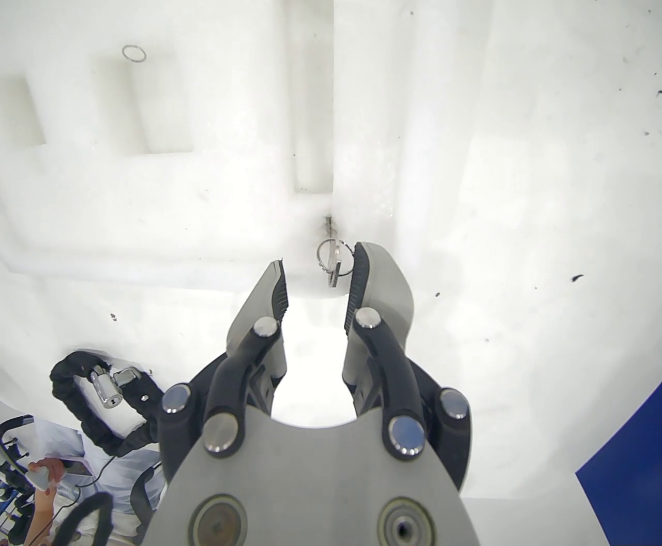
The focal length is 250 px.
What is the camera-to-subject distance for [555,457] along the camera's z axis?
257 millimetres

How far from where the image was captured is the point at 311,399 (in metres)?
0.26

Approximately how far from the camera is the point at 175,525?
0.04 meters

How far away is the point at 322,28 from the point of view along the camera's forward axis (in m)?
0.10

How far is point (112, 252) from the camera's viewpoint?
0.16m

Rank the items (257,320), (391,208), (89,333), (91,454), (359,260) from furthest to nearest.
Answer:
1. (91,454)
2. (89,333)
3. (391,208)
4. (359,260)
5. (257,320)

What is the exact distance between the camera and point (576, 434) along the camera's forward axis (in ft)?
0.77

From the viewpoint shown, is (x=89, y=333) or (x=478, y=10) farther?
(x=89, y=333)

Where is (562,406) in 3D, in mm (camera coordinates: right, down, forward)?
(235, 139, 218)

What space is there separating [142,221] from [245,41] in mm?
115

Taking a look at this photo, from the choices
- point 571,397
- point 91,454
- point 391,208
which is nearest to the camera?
point 391,208

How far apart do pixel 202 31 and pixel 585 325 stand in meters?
0.31

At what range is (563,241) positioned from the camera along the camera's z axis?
0.15m

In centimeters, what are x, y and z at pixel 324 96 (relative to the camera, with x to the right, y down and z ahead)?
(0.1, -7.7, 11.1)

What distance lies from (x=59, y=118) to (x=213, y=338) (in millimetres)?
197

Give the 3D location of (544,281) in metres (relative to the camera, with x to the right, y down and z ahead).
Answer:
(0.157, 0.012, 0.165)

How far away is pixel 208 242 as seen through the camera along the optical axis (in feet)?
0.50

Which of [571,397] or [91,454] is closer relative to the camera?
[571,397]

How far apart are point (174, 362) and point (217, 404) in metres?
0.26

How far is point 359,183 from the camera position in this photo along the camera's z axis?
5.01 inches

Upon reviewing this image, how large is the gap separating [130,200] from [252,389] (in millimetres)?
142

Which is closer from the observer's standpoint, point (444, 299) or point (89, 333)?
point (444, 299)

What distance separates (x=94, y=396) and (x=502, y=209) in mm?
528
